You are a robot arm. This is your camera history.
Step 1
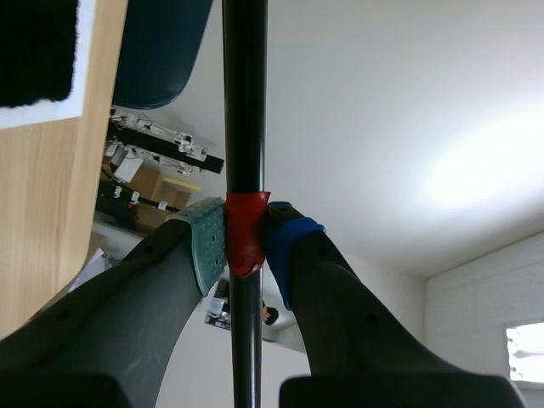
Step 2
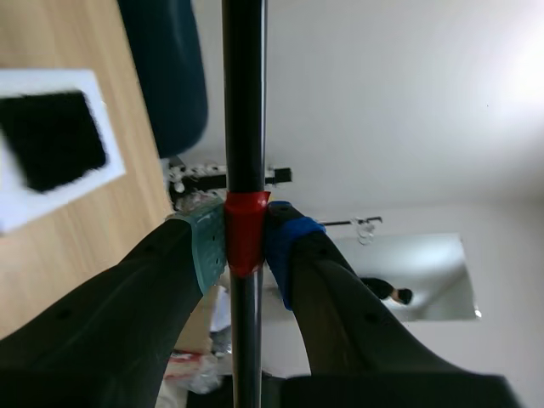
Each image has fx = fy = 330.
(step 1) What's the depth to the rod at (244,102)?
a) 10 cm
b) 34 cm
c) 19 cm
a) 10 cm
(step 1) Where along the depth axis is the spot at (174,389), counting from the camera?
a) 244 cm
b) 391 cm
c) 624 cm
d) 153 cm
a) 244 cm
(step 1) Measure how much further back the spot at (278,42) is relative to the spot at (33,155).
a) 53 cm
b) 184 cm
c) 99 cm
c) 99 cm
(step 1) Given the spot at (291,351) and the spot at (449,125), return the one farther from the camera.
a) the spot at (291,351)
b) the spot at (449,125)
a) the spot at (291,351)
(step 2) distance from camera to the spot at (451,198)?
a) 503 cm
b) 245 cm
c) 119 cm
b) 245 cm
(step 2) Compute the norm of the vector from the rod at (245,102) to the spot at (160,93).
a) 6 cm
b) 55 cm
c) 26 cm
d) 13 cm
b) 55 cm
